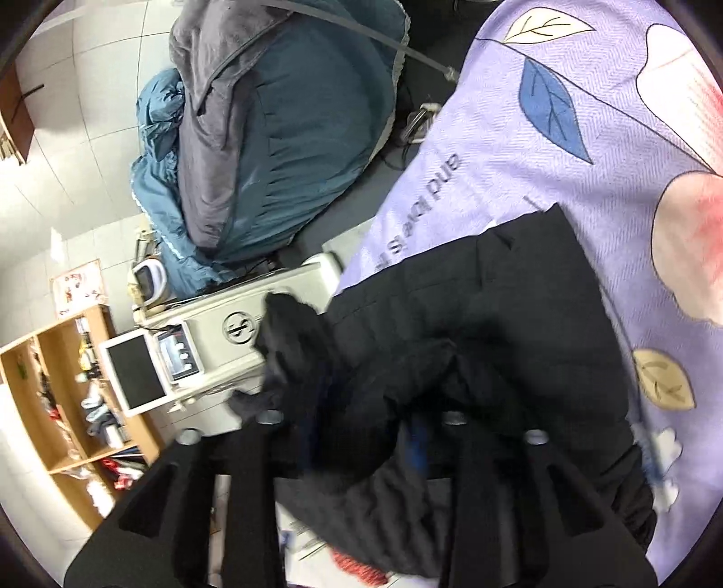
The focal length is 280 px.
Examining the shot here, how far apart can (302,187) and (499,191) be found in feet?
2.629

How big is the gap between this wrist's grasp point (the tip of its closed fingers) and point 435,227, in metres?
0.101

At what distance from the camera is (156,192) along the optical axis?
0.998 m

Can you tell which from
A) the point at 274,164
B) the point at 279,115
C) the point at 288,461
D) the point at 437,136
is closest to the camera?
the point at 288,461

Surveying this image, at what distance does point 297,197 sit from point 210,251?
0.504 meters

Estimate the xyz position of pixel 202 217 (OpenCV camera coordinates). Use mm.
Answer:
(-530, -260, 815)

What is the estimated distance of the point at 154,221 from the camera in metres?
1.014

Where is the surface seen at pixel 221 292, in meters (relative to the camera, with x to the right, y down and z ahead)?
(-0.588, -0.008, 1.089)

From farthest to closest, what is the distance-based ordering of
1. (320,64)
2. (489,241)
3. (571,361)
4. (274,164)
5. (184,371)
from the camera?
(184,371) → (274,164) → (320,64) → (489,241) → (571,361)

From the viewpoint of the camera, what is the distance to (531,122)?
0.323ft

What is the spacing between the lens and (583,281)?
87 millimetres

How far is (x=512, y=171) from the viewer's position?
11.6 centimetres

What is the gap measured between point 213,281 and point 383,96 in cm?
106.3

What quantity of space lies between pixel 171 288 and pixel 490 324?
1840 mm

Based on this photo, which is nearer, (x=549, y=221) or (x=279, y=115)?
(x=549, y=221)

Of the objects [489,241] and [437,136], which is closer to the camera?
[489,241]

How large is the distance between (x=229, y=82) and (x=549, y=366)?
0.439 m

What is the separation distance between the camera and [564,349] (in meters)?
0.090

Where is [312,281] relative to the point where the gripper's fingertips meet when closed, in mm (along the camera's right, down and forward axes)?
(-226, -98, 1203)

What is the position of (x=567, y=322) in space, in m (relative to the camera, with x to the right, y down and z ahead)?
(0.085, 0.012, 0.089)

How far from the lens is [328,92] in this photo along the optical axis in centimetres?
40.7

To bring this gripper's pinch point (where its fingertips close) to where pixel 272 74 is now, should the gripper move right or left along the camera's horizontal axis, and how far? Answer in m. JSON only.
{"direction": "left", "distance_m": 0.124}

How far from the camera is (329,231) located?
1.429 metres

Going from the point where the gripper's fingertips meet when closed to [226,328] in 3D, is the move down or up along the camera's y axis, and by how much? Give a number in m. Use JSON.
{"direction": "down", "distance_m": 0.106}

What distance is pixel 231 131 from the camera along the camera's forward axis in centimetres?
37.0

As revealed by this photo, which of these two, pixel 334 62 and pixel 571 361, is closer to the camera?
pixel 571 361

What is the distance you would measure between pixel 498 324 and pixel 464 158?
96 millimetres
